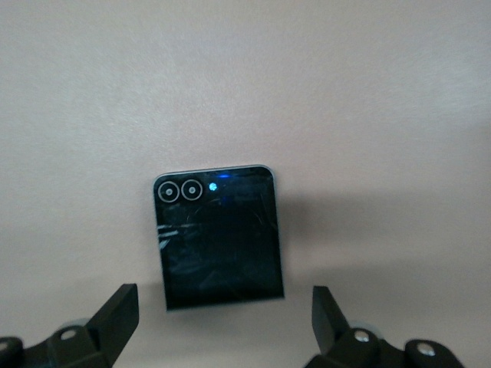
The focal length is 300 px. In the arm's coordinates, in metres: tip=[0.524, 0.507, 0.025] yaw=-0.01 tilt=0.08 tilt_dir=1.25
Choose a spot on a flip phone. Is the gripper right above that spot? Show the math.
Flip phone: at (219, 238)
Spot straight below the gripper: (229, 278)
Error right in the image: about -0.006 m
Error up in the image: about 0.026 m
Image right, in the arm's axes = (cos(yaw), sin(yaw)) = (cos(-0.01), sin(-0.01)) = (1.000, -0.010)
Image up, in the arm's axes = (-sin(yaw), cos(yaw)) = (0.010, 1.000)
Move = error right * image right + error up * image up = -0.006 * (1.000, -0.010) + 0.026 * (0.010, 1.000) = (-0.006, 0.026) m
New position = tip + move = (0.524, 0.507) + (-0.006, 0.026) = (0.518, 0.533) m
Length of the move = sqrt((-0.006)^2 + 0.026^2) = 0.027 m
Lined up (within 0.02 m)? 0.027 >= 0.02, so no
